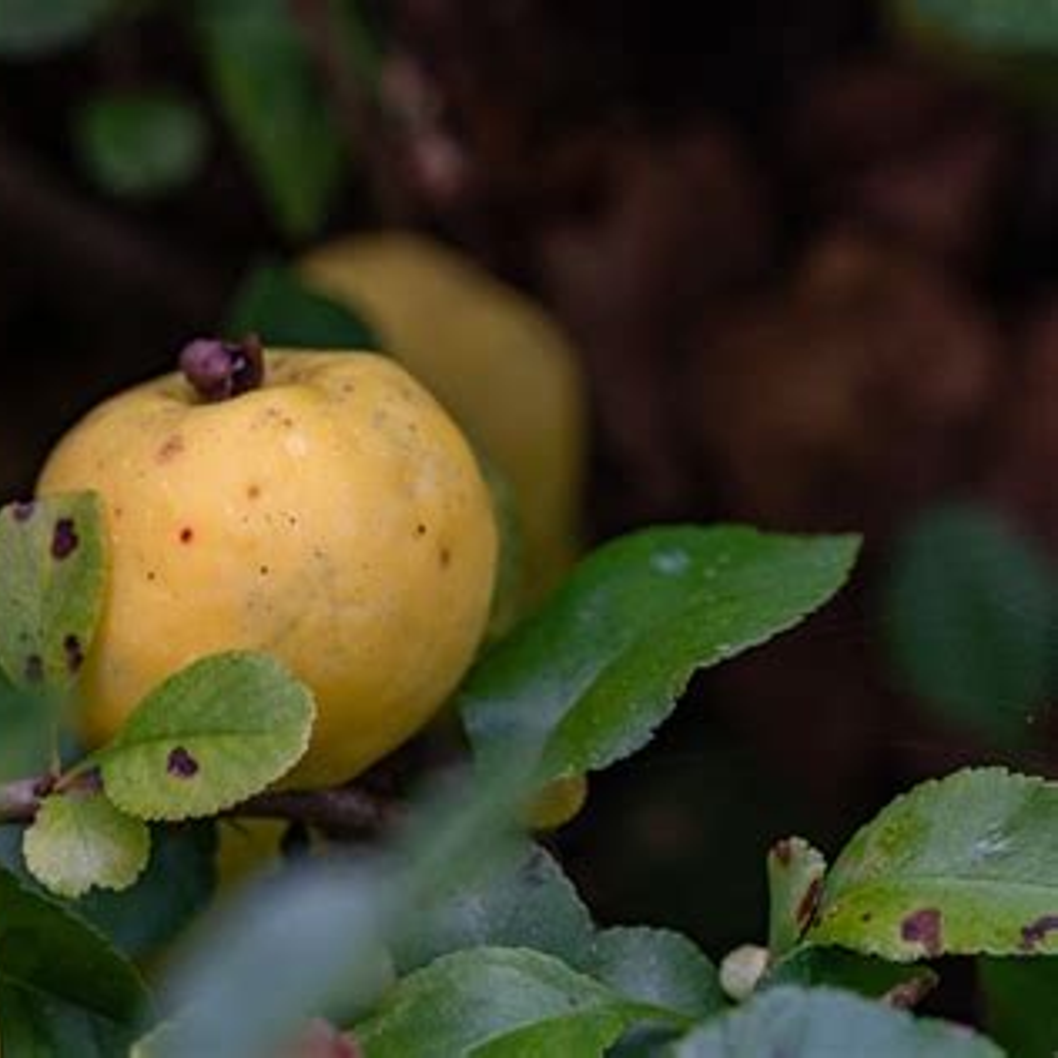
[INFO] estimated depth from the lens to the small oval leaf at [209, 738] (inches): 15
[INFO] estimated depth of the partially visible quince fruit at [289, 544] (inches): 16
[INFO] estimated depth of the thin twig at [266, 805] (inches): 16
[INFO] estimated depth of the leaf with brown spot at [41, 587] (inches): 16
